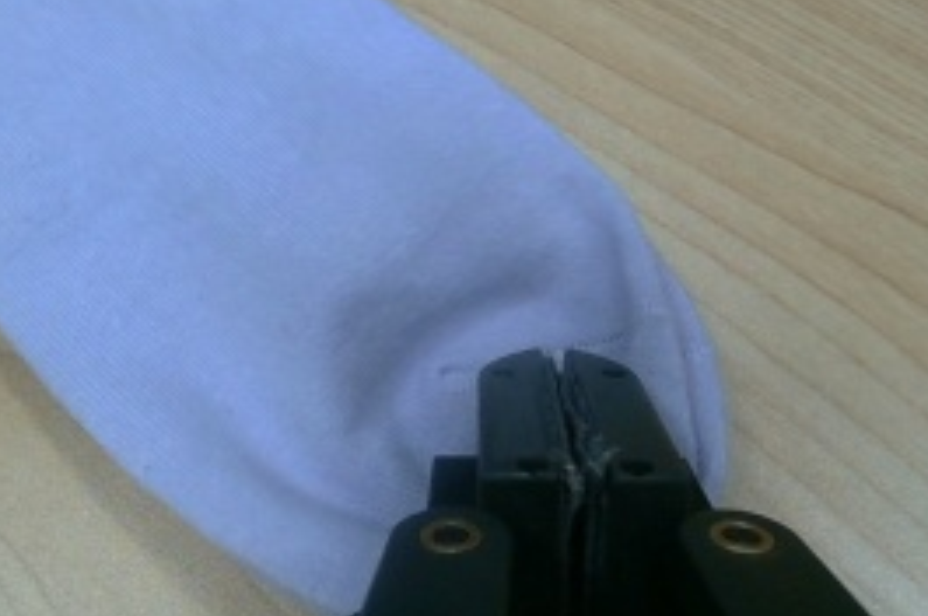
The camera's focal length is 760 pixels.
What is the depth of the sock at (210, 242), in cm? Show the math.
True span ≈ 8.0 cm
Edges: (56, 392), (425, 33)
Apparent span = sqrt((425 - 56)^2 + (392 - 33)^2) = 515 px
Depth = focal length * true span / apparent span = 760 * 8.0 / 515 = 11.8 cm
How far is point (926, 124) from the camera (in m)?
0.139
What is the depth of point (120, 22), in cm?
12.4
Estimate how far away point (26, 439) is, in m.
0.118
